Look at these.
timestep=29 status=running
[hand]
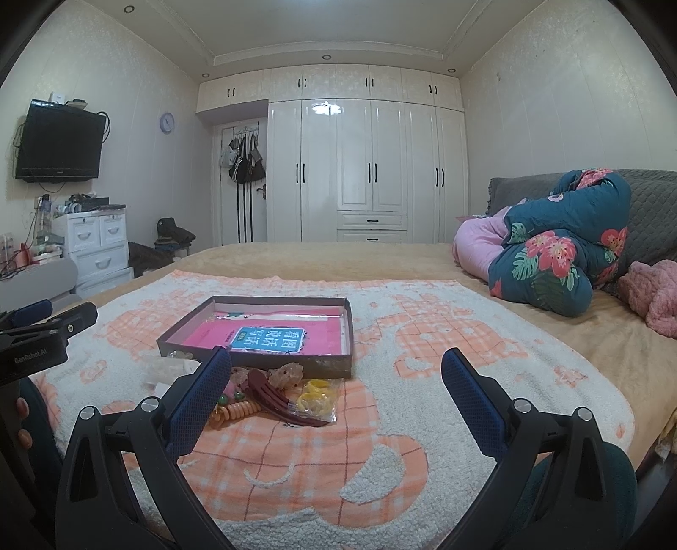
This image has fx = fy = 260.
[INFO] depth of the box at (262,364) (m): 0.3
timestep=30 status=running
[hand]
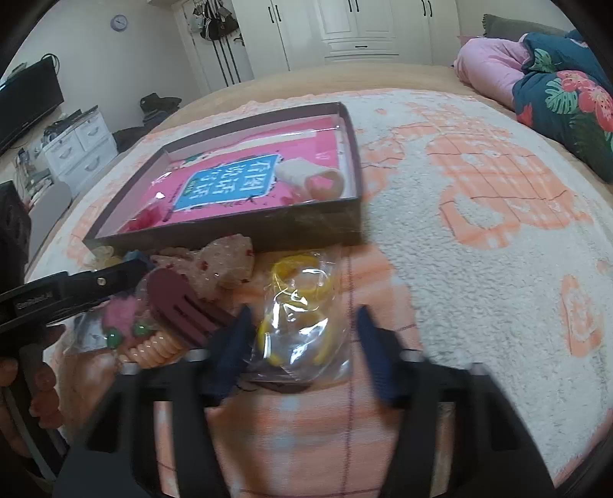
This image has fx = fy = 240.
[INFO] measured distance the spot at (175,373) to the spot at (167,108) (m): 2.5
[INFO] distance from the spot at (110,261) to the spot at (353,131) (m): 0.3
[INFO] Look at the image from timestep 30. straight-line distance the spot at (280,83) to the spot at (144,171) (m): 0.8
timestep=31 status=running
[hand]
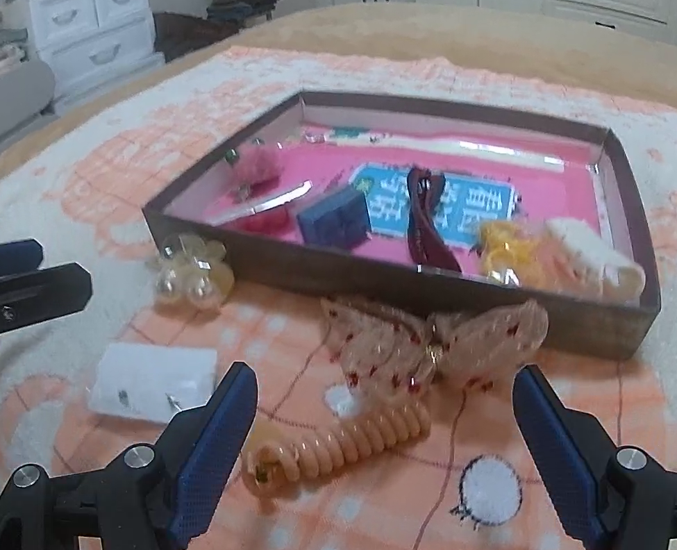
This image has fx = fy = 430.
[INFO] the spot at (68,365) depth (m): 0.2
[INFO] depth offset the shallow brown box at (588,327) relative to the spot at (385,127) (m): -0.2
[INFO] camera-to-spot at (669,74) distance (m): 0.7
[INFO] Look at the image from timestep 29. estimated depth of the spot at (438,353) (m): 0.4
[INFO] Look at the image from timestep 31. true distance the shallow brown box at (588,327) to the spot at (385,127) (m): 0.3
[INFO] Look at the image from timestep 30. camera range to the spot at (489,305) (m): 0.1
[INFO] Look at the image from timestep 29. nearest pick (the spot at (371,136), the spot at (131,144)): spot at (131,144)
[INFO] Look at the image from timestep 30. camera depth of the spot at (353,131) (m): 0.2
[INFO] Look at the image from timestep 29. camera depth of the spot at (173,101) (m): 2.0
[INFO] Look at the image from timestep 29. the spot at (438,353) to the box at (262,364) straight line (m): 0.3
